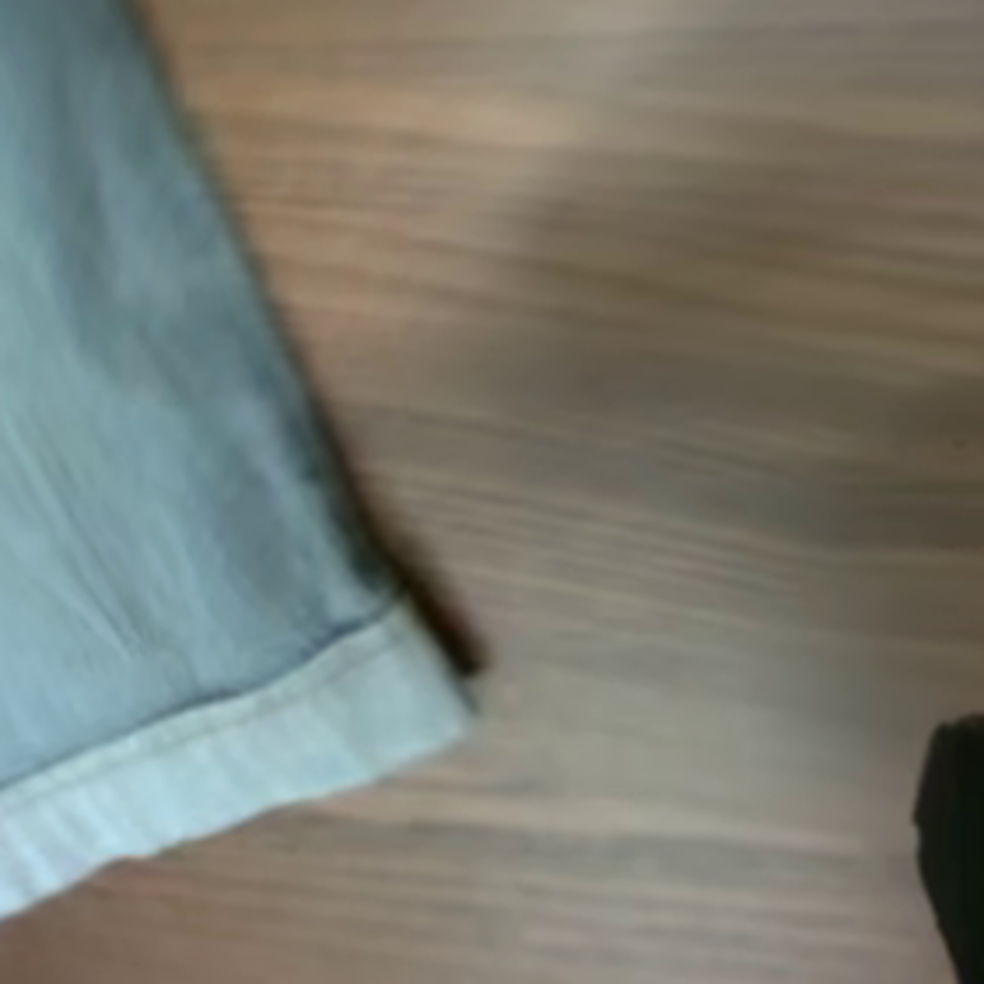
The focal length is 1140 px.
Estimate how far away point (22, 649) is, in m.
0.310
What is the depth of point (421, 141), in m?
0.243
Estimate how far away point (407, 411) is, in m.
0.261
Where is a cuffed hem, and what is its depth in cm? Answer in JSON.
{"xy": [306, 737], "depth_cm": 29.1}
